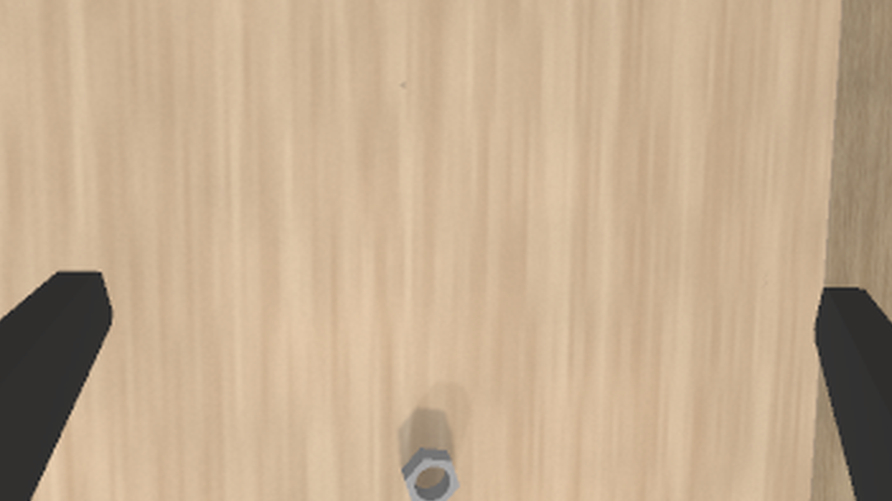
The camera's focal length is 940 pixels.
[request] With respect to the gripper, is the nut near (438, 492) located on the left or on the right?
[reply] Left.
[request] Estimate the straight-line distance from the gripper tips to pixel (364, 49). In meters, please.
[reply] 0.063 m.
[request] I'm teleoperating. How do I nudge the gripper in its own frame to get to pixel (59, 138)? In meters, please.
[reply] 0.072 m to the left, 0.002 m up and 0.038 m forward.
